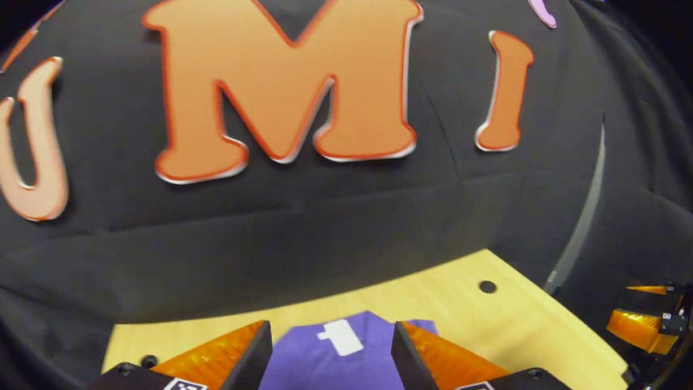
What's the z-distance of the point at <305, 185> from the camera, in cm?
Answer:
38.8 centimeters
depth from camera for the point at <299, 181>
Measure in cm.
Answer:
38.1 centimeters
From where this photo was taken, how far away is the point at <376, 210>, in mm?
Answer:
462 millimeters
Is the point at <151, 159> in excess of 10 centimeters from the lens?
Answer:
yep
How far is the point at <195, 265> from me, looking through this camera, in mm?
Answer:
391 millimeters
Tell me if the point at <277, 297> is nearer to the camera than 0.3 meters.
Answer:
nope
